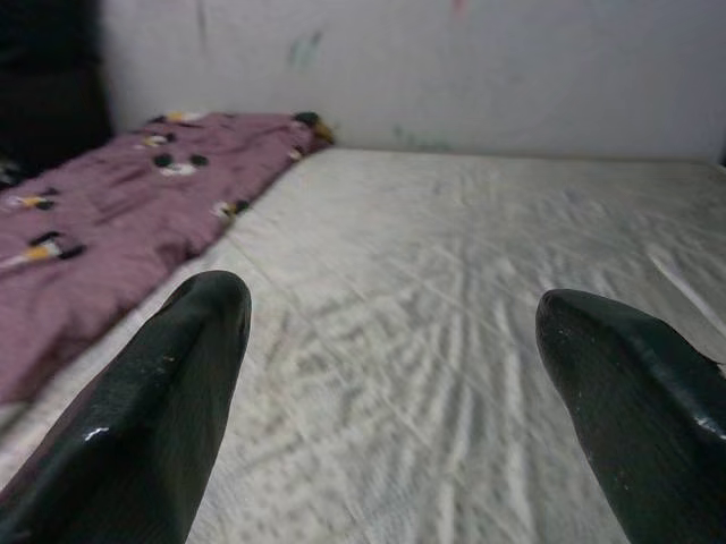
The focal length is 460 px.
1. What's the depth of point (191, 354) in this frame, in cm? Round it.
7 centimeters
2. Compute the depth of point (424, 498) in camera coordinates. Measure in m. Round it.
0.40 meters
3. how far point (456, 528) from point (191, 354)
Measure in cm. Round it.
38 centimeters
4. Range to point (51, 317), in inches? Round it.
23 inches
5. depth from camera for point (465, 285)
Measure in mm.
699 millimeters
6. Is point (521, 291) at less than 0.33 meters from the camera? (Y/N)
N
